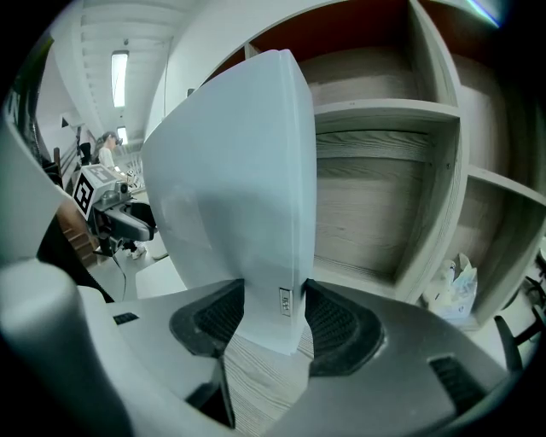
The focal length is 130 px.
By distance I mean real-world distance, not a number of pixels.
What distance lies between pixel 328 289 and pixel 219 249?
0.09 metres

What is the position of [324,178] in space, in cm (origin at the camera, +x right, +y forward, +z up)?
(12.3, 29.4, 9.6)

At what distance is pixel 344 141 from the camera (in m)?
0.22

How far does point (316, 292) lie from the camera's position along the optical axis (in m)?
0.08

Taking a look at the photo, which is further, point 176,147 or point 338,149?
point 338,149

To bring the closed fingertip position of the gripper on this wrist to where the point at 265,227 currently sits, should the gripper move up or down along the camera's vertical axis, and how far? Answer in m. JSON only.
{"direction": "up", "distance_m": 0.048}

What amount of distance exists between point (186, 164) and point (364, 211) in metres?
0.33

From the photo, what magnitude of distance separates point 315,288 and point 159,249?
1637mm

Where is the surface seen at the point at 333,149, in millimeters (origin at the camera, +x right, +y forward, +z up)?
(128, 245, 148)

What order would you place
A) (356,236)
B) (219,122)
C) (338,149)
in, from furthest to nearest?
(356,236) → (338,149) → (219,122)

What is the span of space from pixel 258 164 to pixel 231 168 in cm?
1.8

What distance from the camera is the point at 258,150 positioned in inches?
2.39

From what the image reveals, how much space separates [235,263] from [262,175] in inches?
2.83

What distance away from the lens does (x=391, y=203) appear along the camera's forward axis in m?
0.22

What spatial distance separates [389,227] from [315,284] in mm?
277

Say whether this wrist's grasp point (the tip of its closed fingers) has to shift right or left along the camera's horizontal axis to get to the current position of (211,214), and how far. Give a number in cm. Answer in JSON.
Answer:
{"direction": "left", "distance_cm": 3.9}

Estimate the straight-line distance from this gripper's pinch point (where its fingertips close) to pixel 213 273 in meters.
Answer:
0.05

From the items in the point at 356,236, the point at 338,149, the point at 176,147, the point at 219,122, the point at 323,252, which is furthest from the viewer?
the point at 323,252

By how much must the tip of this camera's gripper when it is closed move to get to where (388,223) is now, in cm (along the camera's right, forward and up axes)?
(26.5, 12.7, 4.2)

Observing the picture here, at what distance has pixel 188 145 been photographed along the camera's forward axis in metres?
0.07

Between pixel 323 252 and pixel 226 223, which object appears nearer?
pixel 226 223

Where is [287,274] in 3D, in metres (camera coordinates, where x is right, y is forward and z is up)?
(0.009, 0.081, -0.037)

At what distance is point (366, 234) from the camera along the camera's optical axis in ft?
0.90

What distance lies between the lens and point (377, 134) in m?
0.18

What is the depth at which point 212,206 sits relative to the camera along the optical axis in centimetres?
8.6

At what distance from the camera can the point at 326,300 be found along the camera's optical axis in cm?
6.6
